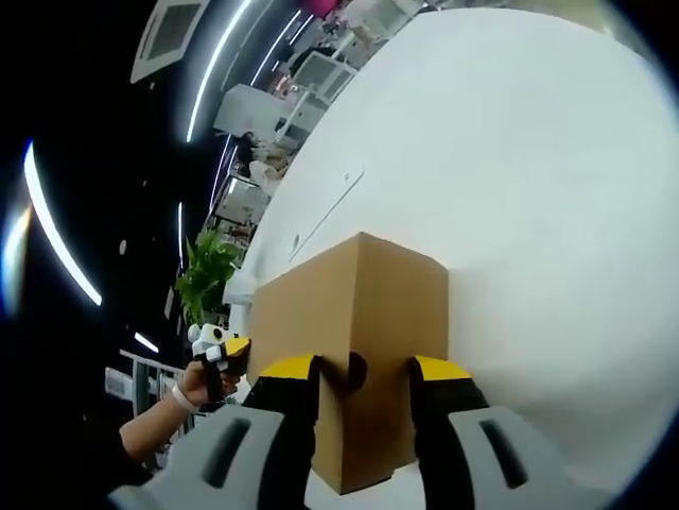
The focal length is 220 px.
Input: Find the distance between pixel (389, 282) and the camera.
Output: Roughly 0.4 ft.
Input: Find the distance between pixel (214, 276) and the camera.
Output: Roughly 2.2 ft.
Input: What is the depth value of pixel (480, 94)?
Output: Roughly 0.6 ft.
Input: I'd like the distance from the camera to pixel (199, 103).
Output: Roughly 8.4 ft.
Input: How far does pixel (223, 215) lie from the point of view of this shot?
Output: Roughly 17.1 ft.
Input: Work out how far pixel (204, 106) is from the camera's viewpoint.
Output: Roughly 10.4 ft.
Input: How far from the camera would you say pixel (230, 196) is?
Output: Roughly 16.4 ft.
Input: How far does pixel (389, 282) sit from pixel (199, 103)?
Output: Roughly 15.4 ft.
